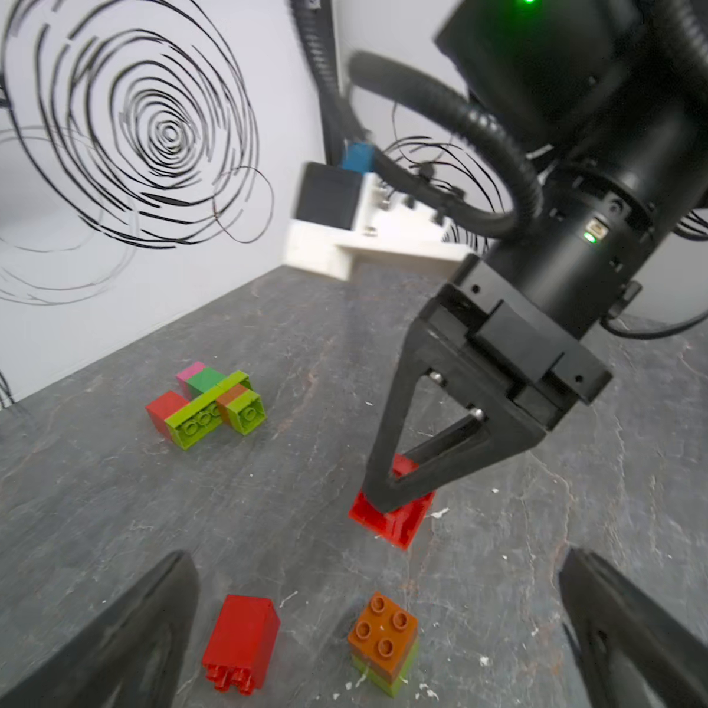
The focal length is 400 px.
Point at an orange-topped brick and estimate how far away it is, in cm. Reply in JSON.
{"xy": [382, 632], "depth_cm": 23.9}
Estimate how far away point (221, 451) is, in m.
0.41
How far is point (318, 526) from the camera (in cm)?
33.9
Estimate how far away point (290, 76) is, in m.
0.69
